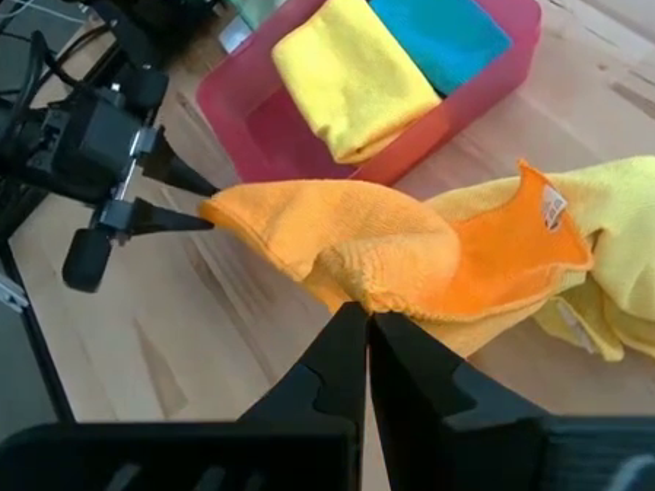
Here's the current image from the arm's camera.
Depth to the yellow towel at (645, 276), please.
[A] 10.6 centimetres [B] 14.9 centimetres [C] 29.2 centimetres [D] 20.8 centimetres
C
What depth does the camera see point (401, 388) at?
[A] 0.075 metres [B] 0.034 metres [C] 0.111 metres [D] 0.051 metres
A
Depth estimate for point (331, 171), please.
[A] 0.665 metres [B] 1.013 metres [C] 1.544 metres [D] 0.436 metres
D
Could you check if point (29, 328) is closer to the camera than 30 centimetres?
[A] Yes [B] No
B
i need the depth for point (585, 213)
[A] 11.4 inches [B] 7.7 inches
A
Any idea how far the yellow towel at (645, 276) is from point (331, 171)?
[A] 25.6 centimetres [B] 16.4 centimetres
A
